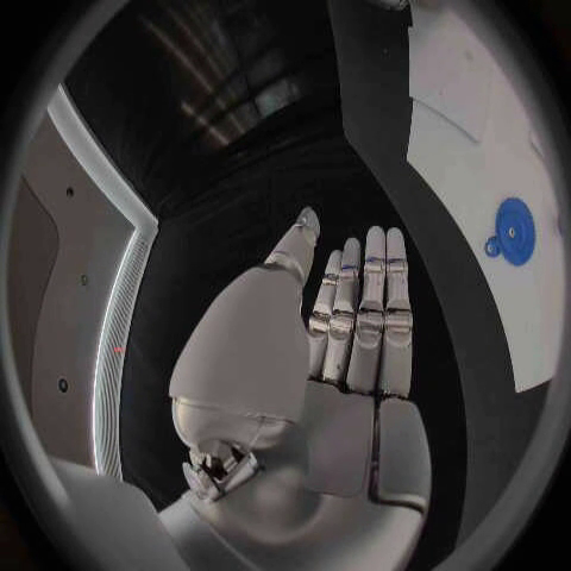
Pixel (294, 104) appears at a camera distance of 87.4 cm.
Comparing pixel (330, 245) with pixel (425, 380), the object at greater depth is pixel (330, 245).
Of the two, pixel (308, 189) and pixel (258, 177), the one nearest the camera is pixel (308, 189).
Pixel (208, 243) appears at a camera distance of 96.3 cm.
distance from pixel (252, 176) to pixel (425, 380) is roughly 130.7 cm
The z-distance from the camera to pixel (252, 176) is 104.1 cm.
